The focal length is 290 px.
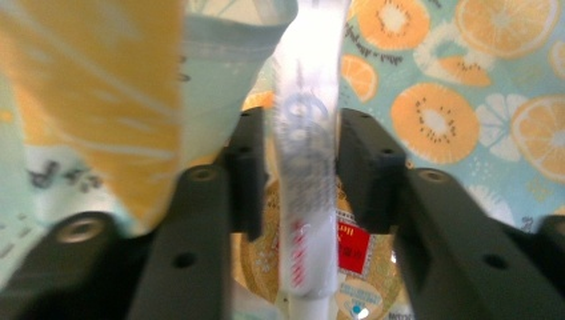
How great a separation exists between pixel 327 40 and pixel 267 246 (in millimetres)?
78

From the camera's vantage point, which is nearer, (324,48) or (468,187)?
(324,48)

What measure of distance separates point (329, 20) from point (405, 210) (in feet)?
0.195

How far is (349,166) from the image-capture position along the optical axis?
9.0 cm

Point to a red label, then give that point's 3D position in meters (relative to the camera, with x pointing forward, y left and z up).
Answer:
(349,251), at (0.120, -0.028, -0.038)

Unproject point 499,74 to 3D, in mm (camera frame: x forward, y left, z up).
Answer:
(165, -125, 50)

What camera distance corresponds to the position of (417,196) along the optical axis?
7.1 cm

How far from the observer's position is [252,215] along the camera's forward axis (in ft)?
0.285

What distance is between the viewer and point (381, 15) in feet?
0.591

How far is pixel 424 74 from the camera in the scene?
0.168m

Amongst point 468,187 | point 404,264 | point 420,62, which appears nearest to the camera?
point 404,264

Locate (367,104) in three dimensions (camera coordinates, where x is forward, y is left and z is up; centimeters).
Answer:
(16.4, -4.8, 3.1)

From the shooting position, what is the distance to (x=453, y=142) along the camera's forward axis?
15.6 centimetres

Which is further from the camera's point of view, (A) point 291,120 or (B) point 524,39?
(B) point 524,39

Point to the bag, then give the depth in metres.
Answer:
(433,120), 0.160 metres

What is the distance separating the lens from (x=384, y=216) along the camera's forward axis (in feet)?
0.278

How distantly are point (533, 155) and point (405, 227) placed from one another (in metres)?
0.128

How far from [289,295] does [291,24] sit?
0.294 feet

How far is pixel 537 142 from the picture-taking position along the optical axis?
0.502 ft
